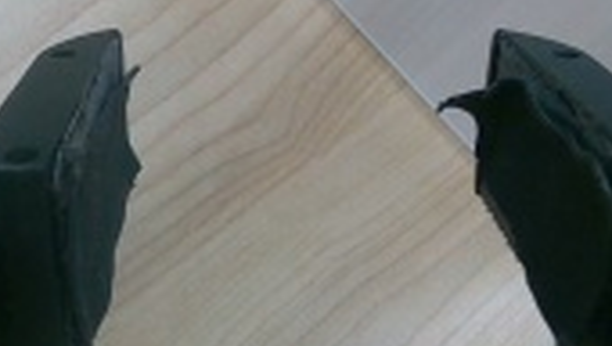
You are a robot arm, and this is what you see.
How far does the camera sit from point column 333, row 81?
21.5 centimeters
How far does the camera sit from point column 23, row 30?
19.7 centimeters
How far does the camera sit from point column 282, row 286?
19.4 centimeters
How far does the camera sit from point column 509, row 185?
10.6 centimeters
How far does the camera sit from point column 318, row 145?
20.8 centimeters
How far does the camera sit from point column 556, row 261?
9.4 centimeters
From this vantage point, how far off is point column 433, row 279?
20.5 centimeters
